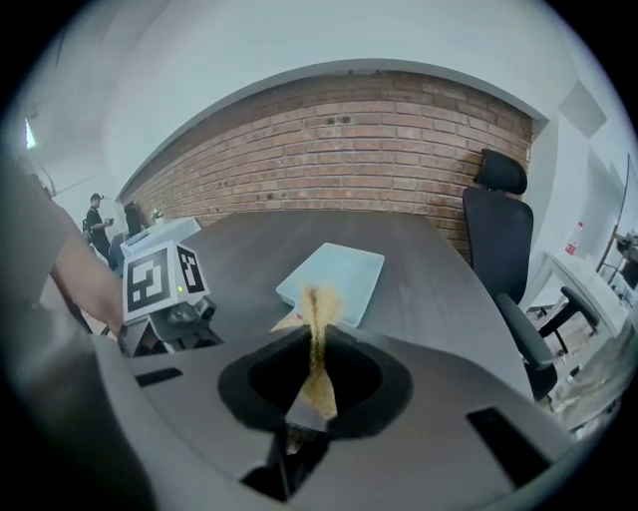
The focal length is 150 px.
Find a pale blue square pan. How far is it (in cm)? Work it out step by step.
Pixel: (351, 270)
Edges: (293, 271), (372, 292)
Apparent span = sqrt((372 - 293)**2 + (292 - 271)**2) = 82 px
True span ~ 17.2 cm
Depth = focal length * true span / apparent span = 150 * 17.2 / 82 = 31.5 cm
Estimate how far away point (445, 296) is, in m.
0.256
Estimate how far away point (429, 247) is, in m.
0.420
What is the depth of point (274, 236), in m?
0.558
